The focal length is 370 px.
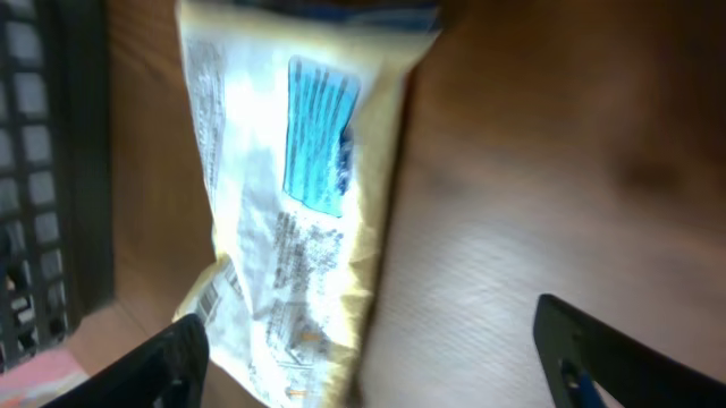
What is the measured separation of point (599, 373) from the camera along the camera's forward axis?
0.239 ft

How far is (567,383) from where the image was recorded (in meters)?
0.08

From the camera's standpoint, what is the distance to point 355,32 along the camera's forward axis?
12.3 centimetres

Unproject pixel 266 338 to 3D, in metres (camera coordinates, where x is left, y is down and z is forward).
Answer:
(0.044, 0.064, 0.172)

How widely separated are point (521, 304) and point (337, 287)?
3.01 inches

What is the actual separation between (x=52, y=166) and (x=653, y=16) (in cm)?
36.0

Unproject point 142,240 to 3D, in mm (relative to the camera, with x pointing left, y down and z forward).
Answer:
(189, 33, 319)

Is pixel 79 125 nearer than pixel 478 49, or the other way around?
pixel 478 49

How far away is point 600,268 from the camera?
0.419 ft

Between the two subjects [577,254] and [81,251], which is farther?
[81,251]

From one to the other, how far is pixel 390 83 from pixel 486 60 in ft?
0.12

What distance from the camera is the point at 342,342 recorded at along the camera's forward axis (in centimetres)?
17.5

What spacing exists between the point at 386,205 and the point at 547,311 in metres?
0.09

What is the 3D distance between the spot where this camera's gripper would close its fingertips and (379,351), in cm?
10.9

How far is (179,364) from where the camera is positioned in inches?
3.32

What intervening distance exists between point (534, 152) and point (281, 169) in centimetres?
10.0

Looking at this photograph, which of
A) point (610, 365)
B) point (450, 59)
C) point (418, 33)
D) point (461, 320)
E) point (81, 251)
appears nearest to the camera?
point (610, 365)

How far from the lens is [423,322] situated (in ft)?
0.57

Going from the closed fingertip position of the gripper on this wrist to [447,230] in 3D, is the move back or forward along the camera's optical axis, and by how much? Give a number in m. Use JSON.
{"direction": "forward", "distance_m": 0.062}

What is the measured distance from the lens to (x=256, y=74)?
5.65 inches

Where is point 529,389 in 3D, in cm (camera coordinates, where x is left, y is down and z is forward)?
(-7.1, 7.8, 15.2)

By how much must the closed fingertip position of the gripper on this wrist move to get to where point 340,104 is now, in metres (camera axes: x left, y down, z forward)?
(0.006, -0.069, 0.034)

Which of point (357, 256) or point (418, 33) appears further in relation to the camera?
point (357, 256)

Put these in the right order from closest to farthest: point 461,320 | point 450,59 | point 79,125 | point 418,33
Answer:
point 418,33 → point 450,59 → point 461,320 → point 79,125

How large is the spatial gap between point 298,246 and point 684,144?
14.4cm

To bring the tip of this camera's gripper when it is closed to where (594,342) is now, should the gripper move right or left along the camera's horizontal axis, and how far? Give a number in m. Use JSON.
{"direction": "right", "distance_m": 0.047}

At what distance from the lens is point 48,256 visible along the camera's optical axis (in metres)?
0.30
